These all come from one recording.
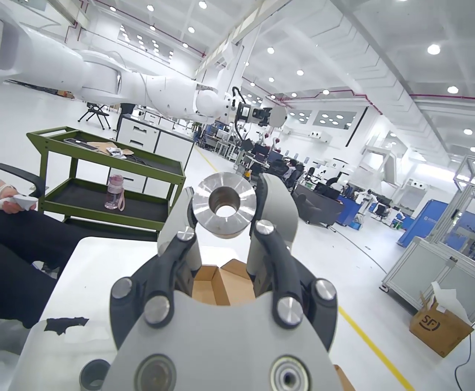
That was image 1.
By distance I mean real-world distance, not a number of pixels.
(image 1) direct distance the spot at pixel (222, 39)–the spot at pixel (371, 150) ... 5.35m
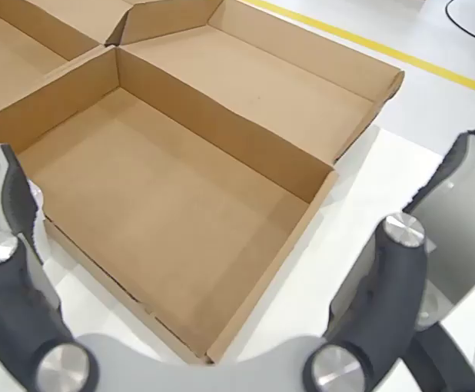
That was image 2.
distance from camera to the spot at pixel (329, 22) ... 1.77m
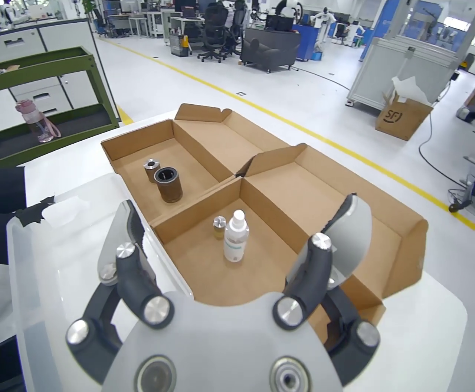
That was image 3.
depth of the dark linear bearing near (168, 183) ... 0.38m
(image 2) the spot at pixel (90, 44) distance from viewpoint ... 0.46m
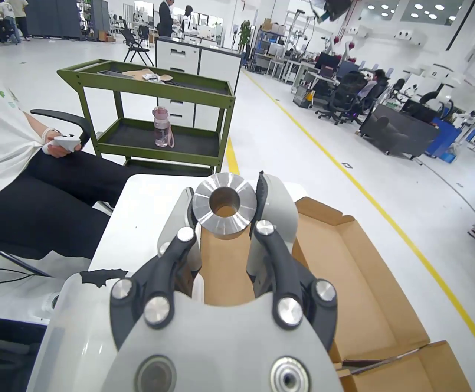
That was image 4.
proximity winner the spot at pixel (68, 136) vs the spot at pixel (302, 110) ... the spot at pixel (68, 136)
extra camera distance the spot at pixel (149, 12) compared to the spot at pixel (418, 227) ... 2.86m
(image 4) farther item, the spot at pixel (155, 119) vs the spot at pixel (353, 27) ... the spot at pixel (353, 27)
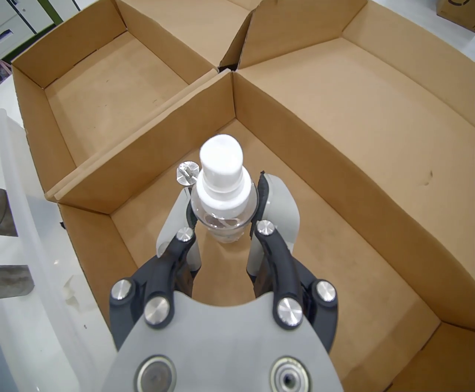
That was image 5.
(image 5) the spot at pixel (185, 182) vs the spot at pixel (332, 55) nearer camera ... the spot at pixel (185, 182)
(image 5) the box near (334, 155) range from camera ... 0.14m
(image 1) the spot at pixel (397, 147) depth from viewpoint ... 5.02m
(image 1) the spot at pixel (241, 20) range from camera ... 3.97m
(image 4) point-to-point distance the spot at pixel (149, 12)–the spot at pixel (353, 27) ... 5.48m
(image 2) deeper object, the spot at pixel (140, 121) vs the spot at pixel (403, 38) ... the spot at pixel (403, 38)
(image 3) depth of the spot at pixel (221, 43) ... 3.24m
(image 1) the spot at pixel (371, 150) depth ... 4.82m
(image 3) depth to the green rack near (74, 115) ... 0.99m
